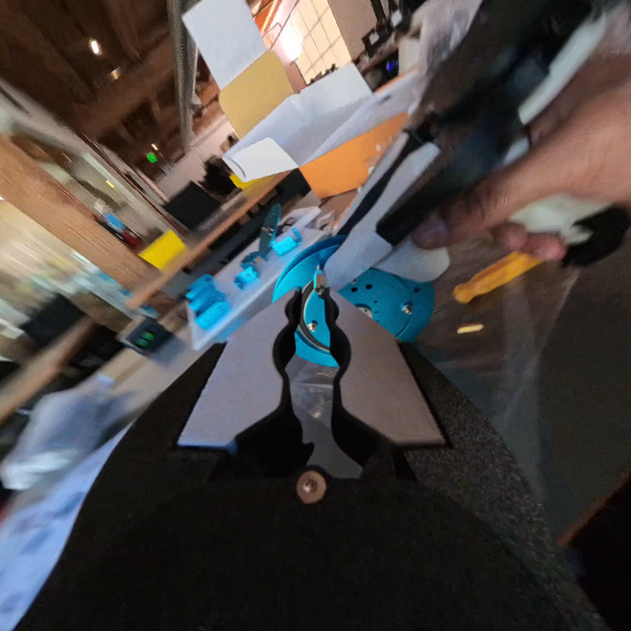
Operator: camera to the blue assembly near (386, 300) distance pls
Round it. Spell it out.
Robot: Nineteen centimetres
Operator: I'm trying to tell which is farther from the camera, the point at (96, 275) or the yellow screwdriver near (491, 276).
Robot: The point at (96, 275)
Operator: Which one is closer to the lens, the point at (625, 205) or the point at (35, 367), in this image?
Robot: The point at (625, 205)
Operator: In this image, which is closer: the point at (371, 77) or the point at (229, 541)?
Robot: The point at (229, 541)
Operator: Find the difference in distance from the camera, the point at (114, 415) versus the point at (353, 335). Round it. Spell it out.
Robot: Thirty-six centimetres
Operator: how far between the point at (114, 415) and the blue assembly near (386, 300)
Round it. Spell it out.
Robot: Fifty-two centimetres
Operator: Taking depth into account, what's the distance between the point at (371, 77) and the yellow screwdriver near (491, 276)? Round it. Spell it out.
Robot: Four hundred seventy-five centimetres
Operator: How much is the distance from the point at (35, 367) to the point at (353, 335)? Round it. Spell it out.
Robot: Two hundred twelve centimetres
